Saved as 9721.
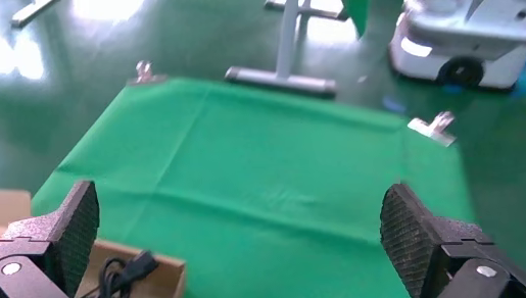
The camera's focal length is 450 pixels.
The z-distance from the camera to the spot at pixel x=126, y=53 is 91 inches.
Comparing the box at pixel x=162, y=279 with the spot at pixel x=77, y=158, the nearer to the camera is the box at pixel x=162, y=279.
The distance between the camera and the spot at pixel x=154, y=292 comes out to 19 inches.
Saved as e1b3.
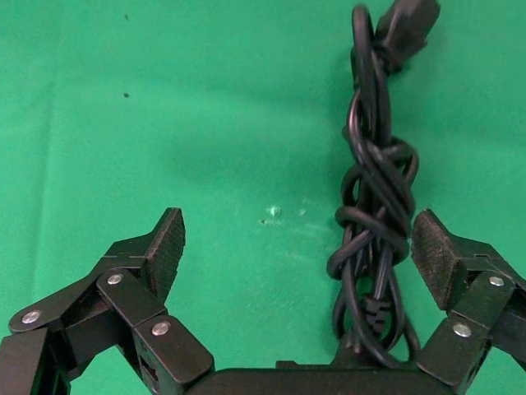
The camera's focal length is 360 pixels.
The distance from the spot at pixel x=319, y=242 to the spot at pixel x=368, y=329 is 2 inches.
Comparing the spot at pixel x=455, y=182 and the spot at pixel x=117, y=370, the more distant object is the spot at pixel x=117, y=370.
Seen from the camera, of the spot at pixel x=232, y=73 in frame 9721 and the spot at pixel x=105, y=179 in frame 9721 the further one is the spot at pixel x=232, y=73 in frame 9721.
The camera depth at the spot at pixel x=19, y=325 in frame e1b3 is 4 inches.
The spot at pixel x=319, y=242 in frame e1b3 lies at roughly 8 inches from the camera.
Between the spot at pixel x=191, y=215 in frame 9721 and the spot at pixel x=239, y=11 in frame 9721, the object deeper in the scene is the spot at pixel x=239, y=11 in frame 9721.
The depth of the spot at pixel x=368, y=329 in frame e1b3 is 7 inches.
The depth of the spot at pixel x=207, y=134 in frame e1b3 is 8 inches.
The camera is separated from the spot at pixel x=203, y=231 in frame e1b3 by 8 inches.
